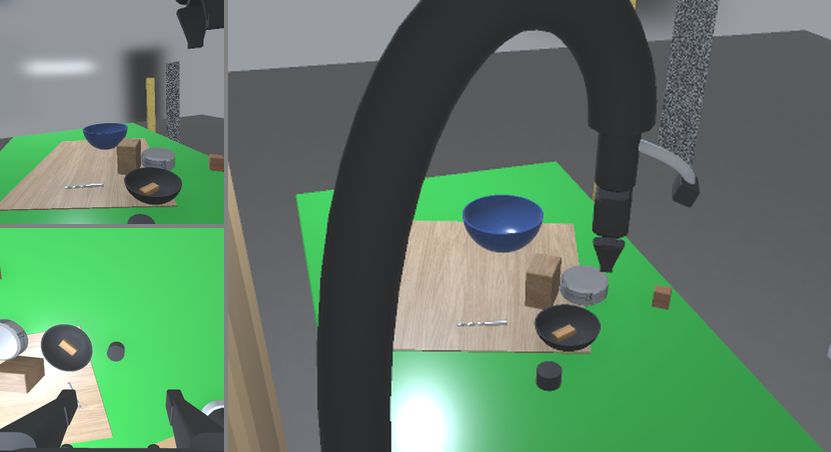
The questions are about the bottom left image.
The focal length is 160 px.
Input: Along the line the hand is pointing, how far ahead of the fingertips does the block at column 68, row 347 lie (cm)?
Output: Approximately 23.7 cm.
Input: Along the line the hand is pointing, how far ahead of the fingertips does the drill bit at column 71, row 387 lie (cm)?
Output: Approximately 24.6 cm.
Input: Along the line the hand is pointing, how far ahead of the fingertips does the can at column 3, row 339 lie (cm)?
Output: Approximately 21.4 cm.
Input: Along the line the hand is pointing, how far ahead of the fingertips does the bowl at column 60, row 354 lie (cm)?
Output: Approximately 24.2 cm.
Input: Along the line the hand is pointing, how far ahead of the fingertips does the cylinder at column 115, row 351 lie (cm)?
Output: Approximately 23.0 cm.
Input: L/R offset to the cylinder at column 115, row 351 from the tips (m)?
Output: 0.032 m to the left.
